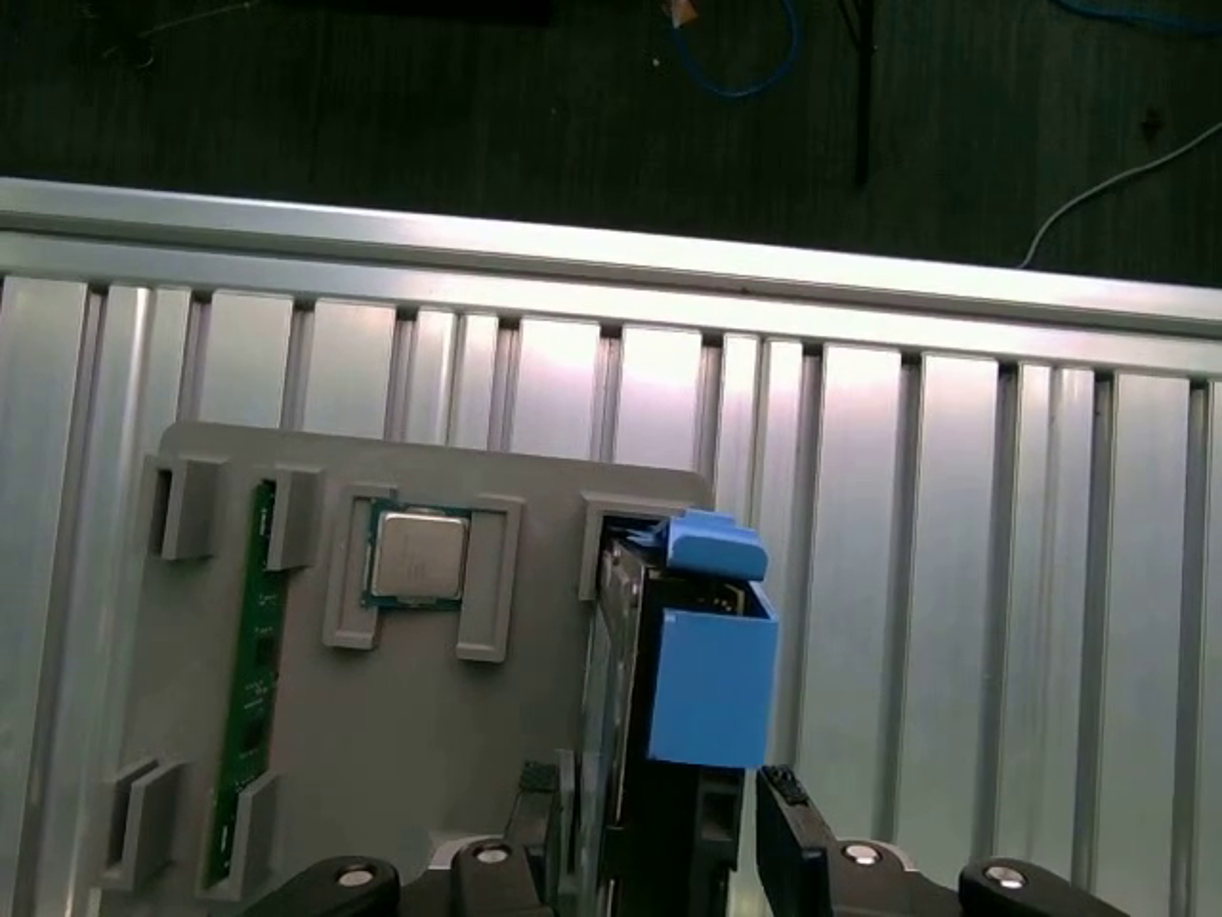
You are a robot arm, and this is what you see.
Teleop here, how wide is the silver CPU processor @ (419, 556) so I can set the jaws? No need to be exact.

around 0.03 m

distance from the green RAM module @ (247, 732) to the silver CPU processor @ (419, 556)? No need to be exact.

around 0.08 m

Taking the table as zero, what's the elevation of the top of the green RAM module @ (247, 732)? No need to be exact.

around 0.03 m

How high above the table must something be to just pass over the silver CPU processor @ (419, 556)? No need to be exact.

around 0.02 m

